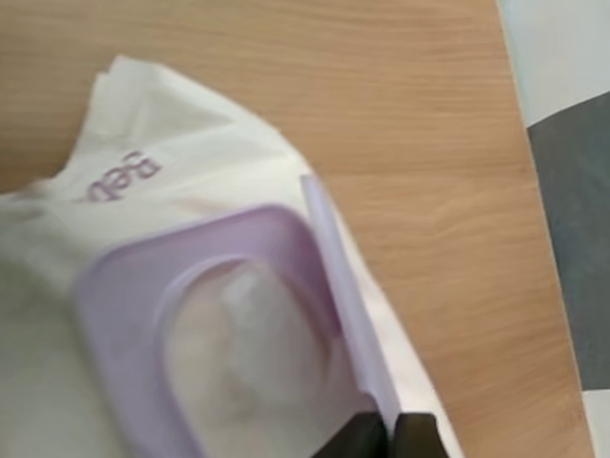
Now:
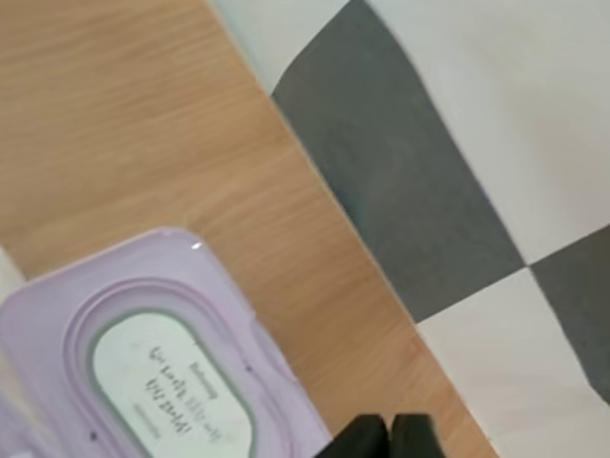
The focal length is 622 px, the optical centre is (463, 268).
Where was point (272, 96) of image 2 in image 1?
[528, 130]
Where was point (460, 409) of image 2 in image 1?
out of view
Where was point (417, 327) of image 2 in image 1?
[583, 395]
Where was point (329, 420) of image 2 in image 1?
[492, 455]
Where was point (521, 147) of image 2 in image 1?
out of view
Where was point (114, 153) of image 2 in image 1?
[399, 133]
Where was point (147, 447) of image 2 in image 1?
hidden
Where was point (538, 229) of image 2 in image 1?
out of view
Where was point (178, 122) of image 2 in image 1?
[453, 124]
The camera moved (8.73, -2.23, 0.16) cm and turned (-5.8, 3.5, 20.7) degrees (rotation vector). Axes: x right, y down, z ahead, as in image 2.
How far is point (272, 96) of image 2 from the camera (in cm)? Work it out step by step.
In image 1: (528, 130)
Lens distortion: small
With the camera's turn undone = (528, 130) rotated by (5.8, -3.5, -20.7) degrees = (426, 56)
Shift in x = 426 - 272 = 154 px
Pixels from centre = 426 - 463 = -37 px
Depth = (focal length · move right - pixels from centre · move ahead) / shift = (622 · 8.73 - (-37) · 0.16) / 154 = (5430.06 - (-5.92)) / 154 = 5435.98 / 154 = 35.3 cm
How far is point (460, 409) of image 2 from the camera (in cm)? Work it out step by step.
In image 1: out of view, so can't triangulate
Depth ≈ 35.6 cm
